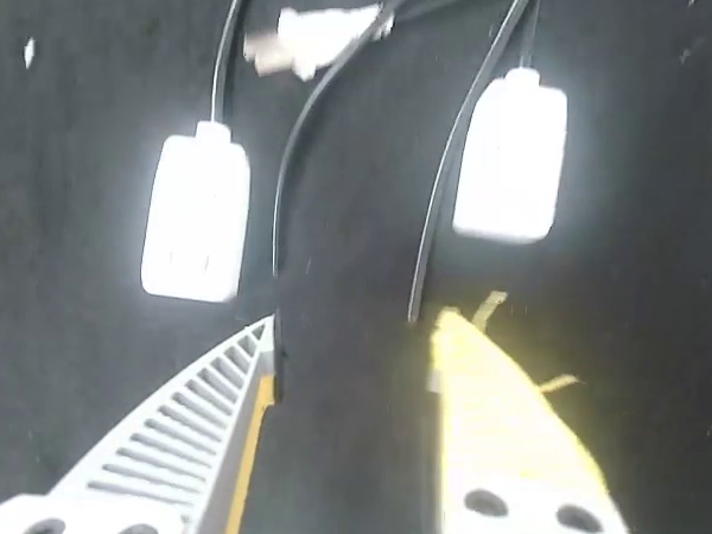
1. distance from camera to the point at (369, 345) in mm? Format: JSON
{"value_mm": 195}
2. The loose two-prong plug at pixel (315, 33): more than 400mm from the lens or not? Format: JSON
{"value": false}
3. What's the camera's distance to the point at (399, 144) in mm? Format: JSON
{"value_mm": 194}
